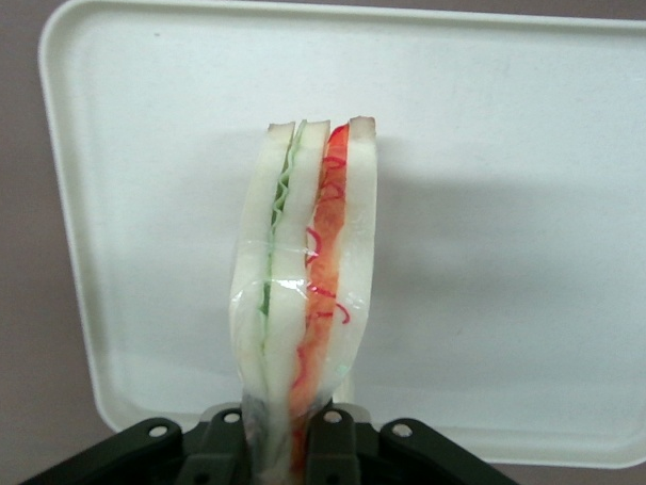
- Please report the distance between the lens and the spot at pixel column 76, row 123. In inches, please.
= 8.7
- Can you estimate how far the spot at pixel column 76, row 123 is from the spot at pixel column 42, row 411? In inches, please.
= 8.0
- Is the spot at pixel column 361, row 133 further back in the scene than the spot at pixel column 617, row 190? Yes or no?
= no
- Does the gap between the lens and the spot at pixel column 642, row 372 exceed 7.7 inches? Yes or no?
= yes
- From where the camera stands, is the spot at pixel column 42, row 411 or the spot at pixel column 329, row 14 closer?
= spot at pixel column 329, row 14
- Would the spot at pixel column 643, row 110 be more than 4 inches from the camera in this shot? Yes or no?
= yes
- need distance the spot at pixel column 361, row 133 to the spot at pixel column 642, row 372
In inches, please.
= 9.7
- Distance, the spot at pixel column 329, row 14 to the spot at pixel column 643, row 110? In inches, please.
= 6.6
